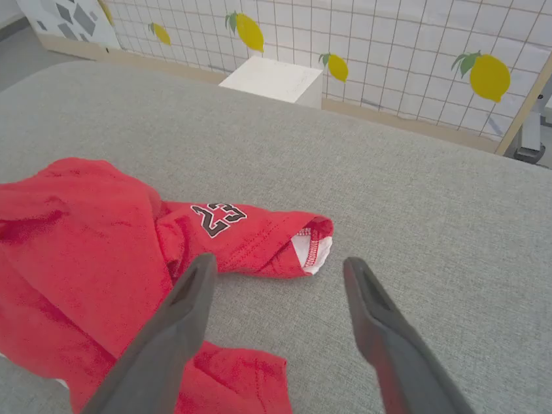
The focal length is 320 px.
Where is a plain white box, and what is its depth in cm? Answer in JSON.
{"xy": [286, 82], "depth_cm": 81.9}
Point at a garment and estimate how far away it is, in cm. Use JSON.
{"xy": [63, 249], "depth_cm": 20.7}
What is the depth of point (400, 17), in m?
0.666
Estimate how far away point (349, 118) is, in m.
0.379
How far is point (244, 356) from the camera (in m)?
0.188
